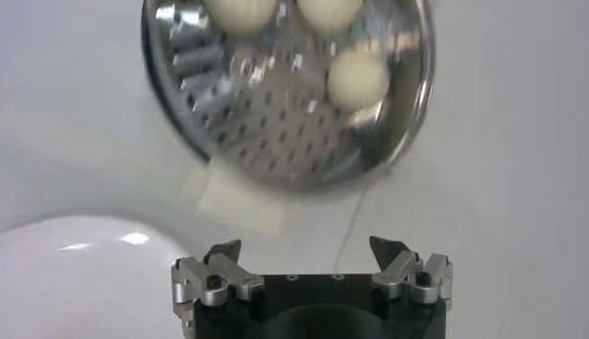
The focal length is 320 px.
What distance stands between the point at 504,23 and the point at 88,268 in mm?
811

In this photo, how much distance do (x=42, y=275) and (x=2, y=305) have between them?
0.151 ft

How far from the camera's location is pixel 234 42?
32.5 cm

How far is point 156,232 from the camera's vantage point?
16.07 inches

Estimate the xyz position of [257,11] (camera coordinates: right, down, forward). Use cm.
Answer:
(-3.5, -15.0, 30.2)

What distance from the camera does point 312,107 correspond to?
373 mm

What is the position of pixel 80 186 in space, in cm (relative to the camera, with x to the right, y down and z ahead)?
(-26.6, 2.2, 39.1)

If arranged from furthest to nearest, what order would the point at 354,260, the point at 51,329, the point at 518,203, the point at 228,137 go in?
the point at 518,203, the point at 354,260, the point at 51,329, the point at 228,137

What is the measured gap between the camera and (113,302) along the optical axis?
40.7 cm

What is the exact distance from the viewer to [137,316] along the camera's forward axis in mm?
419

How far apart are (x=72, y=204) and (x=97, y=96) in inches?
5.43

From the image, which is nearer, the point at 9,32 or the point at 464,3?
the point at 9,32

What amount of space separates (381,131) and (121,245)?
353 mm

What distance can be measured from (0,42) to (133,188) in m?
0.215

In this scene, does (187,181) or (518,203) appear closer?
(187,181)

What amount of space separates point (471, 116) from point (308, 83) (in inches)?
15.30

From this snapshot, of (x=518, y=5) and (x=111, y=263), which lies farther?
(x=518, y=5)

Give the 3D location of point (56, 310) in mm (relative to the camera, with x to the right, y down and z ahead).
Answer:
(-290, 171, 380)

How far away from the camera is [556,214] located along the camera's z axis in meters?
0.685

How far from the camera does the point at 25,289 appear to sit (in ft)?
1.199

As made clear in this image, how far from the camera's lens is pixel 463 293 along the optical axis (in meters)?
0.596

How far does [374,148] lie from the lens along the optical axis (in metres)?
0.357

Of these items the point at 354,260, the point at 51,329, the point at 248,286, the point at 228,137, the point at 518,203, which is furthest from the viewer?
the point at 518,203
